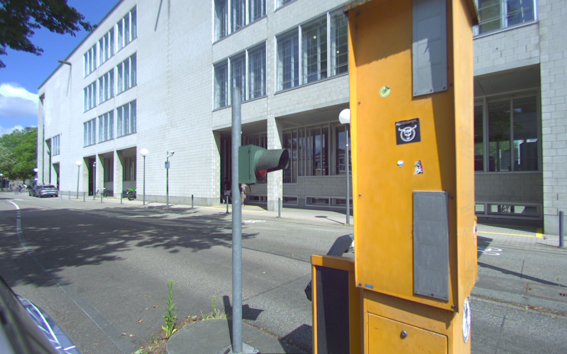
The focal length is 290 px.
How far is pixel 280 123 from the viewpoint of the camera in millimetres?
15510

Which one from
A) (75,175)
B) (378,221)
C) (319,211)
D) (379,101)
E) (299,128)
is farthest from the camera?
(75,175)

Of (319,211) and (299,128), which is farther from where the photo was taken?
(299,128)

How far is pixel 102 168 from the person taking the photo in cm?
3336

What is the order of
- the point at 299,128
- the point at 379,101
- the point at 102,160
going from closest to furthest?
the point at 379,101
the point at 299,128
the point at 102,160

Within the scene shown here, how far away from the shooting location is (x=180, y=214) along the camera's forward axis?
14.6m

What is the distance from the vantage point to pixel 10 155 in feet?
249

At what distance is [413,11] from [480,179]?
12718mm

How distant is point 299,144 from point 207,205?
693cm

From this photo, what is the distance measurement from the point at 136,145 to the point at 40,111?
4399 cm

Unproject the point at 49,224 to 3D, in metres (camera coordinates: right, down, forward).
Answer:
(-8.16, 1.68, 10.48)

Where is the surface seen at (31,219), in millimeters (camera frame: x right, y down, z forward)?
(-10248, 1737, 12171)

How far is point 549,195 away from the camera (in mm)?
10077

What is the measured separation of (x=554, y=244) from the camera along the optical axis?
22.3ft

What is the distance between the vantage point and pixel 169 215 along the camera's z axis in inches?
533

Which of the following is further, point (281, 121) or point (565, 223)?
point (281, 121)

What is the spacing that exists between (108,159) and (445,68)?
4460 centimetres

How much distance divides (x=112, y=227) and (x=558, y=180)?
13046 millimetres

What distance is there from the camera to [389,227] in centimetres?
943

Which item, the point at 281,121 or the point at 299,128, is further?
the point at 299,128

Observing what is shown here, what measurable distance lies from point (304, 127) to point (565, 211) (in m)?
12.2

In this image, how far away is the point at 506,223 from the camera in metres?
10.1

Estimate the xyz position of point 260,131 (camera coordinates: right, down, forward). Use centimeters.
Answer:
(-127, -288, 1945)
